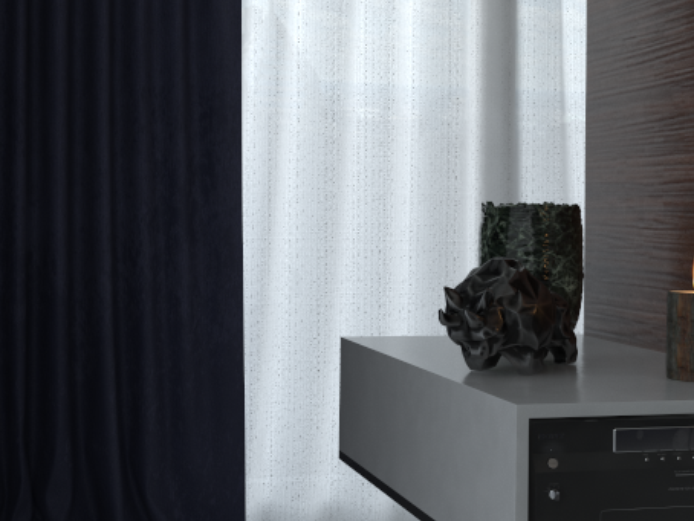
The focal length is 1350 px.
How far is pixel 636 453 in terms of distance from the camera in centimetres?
152

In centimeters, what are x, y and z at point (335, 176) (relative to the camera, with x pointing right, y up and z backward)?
(-2, 18, -292)

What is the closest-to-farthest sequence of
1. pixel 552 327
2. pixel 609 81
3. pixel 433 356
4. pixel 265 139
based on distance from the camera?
pixel 552 327 → pixel 433 356 → pixel 609 81 → pixel 265 139

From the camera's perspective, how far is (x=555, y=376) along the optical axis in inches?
68.2

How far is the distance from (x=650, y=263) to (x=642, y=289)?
0.05 meters

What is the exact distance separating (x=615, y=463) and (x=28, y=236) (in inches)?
62.4

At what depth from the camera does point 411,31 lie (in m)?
3.03

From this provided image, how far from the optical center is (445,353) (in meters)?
2.00

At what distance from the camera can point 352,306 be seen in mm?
2998

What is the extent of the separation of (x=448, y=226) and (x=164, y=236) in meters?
0.63

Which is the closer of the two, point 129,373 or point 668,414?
point 668,414

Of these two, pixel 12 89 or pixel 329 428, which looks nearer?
pixel 12 89

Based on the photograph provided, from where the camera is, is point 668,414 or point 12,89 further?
point 12,89

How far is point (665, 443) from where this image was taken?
5.01 ft

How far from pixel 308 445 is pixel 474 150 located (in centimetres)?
76

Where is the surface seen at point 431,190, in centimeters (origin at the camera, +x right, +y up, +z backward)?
(19, 16, -301)

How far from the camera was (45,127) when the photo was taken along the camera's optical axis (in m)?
2.73

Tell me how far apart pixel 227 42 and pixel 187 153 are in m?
0.25

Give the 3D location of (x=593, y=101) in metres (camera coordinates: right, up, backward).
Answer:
(0.42, 0.27, -2.29)

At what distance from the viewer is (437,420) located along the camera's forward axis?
174cm

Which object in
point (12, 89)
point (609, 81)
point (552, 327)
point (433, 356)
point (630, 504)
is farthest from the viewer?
point (12, 89)

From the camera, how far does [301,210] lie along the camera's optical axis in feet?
9.72

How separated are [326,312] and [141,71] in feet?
2.14
